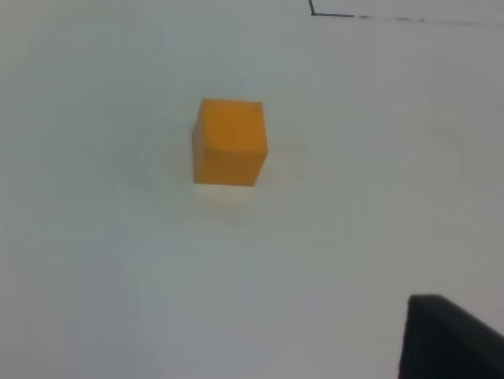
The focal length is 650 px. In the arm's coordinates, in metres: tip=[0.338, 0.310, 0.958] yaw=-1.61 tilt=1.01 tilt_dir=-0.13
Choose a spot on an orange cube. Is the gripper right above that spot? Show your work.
Orange cube: pixel (230, 132)
Going straight down, the gripper lands: below the image
Offset right in the image ≈ 0.059 m
Offset up in the image ≈ 0.189 m
Image right, in the arm's axes = (cos(yaw), sin(yaw)) = (cos(-1.61), sin(-1.61)) = (-0.039, -0.999)
Image up, in the arm's axes = (-sin(yaw), cos(yaw)) = (0.999, -0.039)
Move = offset right · image right + offset up · image up = 0.059 · (-0.039, -0.999) + 0.189 · (0.999, -0.039) = (0.187, -0.066) m
Target = tip + move = (0.338, 0.310) + (0.187, -0.066) = (0.525, 0.244) m
Distance to move = √(0.187² + (-0.066)²) = 0.198 m
Lined up (within 0.02 m)? 0.198 ≥ 0.02, so no
